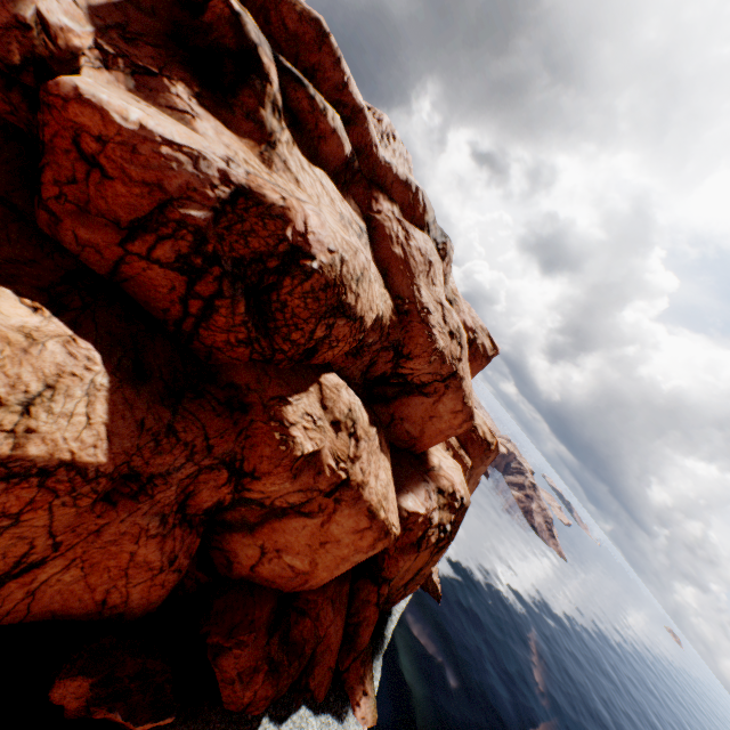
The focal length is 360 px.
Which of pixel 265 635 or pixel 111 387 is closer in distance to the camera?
pixel 111 387

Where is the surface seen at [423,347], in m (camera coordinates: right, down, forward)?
(4.86, -1.46, 30.22)

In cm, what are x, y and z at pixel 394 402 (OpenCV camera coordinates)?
(275, 351, 3453)

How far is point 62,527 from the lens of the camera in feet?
47.3

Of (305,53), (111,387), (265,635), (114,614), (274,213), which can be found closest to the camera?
(111,387)

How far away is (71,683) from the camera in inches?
618

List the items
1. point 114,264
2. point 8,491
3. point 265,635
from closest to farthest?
point 8,491, point 114,264, point 265,635

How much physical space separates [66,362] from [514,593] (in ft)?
297

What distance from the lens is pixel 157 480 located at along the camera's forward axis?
1702 cm

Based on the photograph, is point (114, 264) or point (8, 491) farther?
point (114, 264)

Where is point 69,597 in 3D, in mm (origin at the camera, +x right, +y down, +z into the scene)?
(-13837, 10851, 17062)

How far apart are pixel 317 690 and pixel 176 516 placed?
62.1 ft

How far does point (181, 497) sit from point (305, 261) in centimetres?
1354

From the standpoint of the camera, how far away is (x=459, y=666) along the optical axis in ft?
149

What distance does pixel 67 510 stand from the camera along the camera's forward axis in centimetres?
1330

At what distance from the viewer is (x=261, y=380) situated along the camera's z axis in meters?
20.2

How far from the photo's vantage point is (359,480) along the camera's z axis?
24.0 meters

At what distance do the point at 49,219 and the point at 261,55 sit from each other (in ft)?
51.1

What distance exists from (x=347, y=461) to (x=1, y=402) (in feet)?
54.6

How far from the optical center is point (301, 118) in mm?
24547

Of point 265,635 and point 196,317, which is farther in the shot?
point 265,635

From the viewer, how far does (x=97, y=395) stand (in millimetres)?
13055

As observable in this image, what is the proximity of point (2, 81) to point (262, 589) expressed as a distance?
1174 inches
